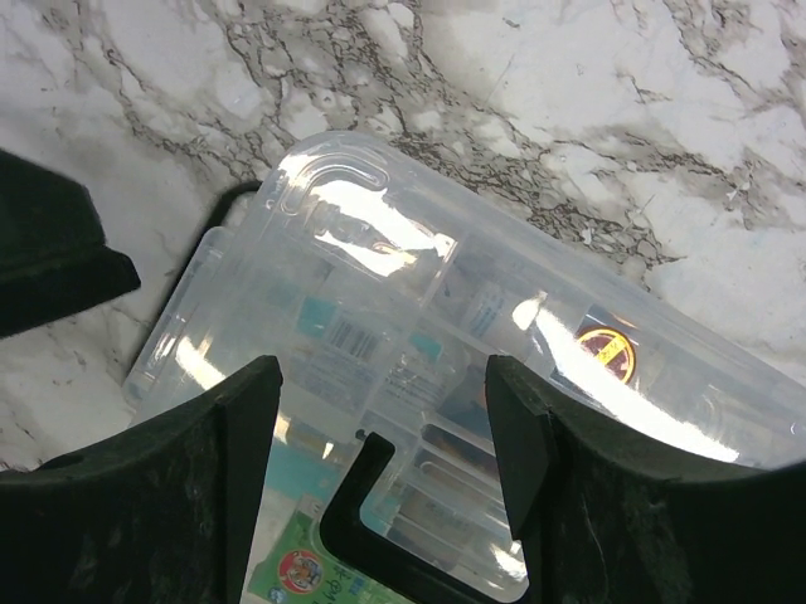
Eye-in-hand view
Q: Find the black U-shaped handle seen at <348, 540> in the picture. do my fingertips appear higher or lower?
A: higher
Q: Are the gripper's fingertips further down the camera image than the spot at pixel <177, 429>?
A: no
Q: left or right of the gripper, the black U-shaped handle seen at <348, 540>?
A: left
